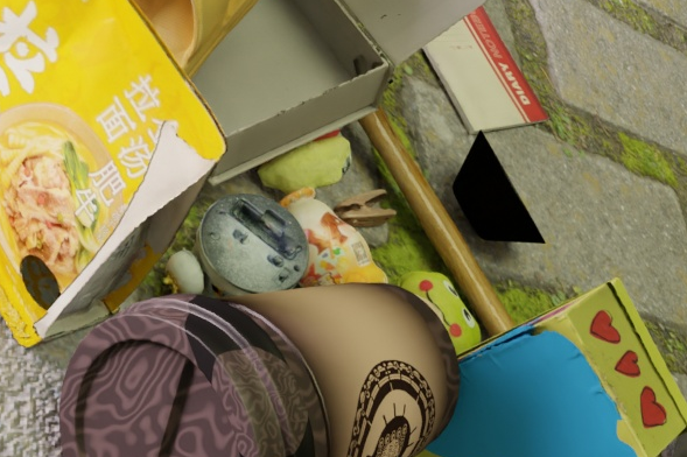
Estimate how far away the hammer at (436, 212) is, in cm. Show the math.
Opposite edges: (369, 113), (503, 333)
Real size across the line of sight ≈ 23.3 cm
Apparent size = √((503 − 369)² + (333 − 113)²) = 258 px
Focal length ≈ 1070 px
Depth = focal length × real size / apparent size = 1070 × 23.3 / 258 = 96.6 cm
